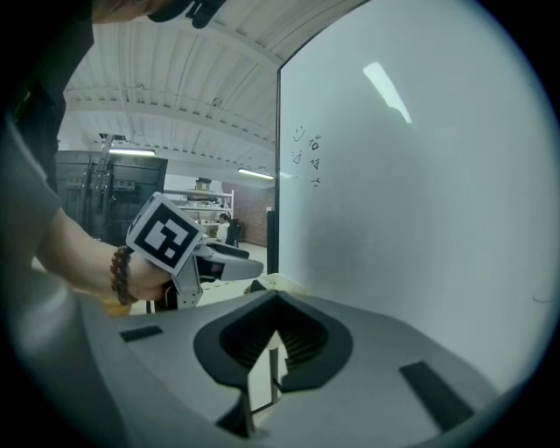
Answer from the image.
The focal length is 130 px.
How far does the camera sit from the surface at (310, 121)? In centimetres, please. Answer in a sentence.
From the viewpoint of this photo, the surface at (310, 121) is 24.4cm away.
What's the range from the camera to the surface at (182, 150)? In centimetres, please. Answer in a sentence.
The camera sees the surface at (182, 150) at a depth of 273.4cm.
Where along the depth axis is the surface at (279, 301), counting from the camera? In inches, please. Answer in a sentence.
The camera sees the surface at (279, 301) at a depth of 3.8in.
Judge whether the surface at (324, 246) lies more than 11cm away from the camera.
Yep.
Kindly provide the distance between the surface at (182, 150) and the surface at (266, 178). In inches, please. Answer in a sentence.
The distance from the surface at (182, 150) to the surface at (266, 178) is 103.2in.
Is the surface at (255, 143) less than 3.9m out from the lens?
Yep.
